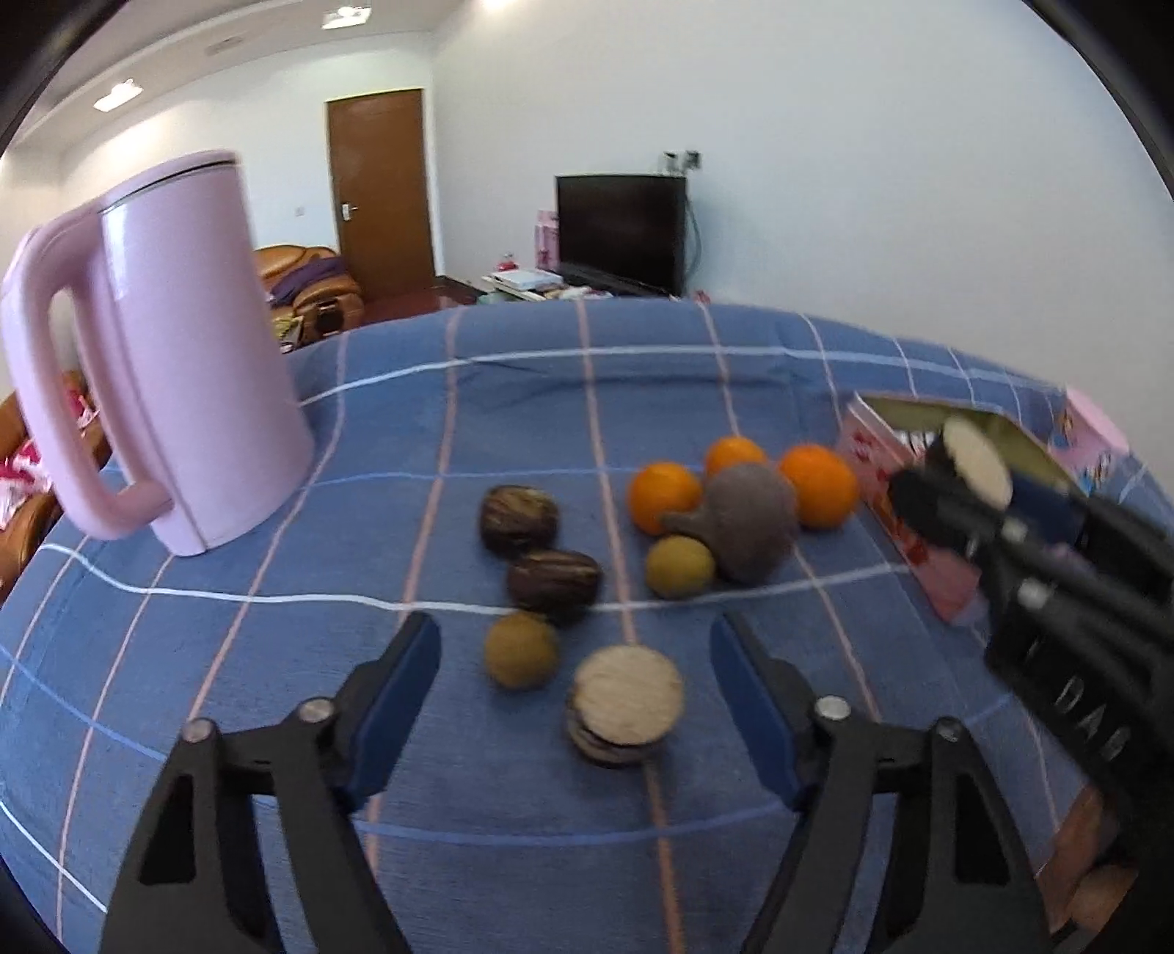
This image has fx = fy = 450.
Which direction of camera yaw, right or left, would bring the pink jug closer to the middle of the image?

left

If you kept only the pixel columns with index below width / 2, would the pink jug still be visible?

yes

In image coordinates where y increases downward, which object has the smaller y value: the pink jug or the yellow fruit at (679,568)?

the pink jug

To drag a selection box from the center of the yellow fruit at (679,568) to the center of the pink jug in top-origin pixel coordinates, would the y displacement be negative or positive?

negative

